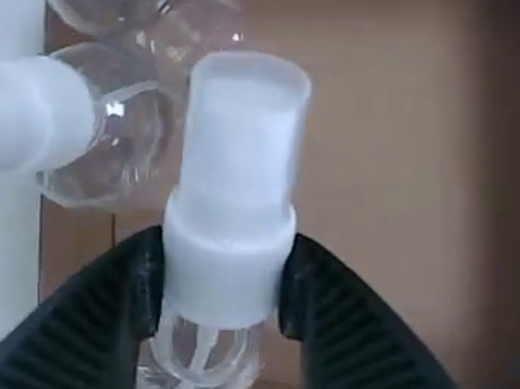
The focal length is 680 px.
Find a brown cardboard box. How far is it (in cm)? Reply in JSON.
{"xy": [443, 5], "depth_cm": 23.5}
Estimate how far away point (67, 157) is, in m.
0.14
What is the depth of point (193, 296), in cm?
13.9
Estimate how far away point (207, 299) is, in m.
0.14
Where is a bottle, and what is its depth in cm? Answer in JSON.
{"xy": [228, 214], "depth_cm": 12.9}
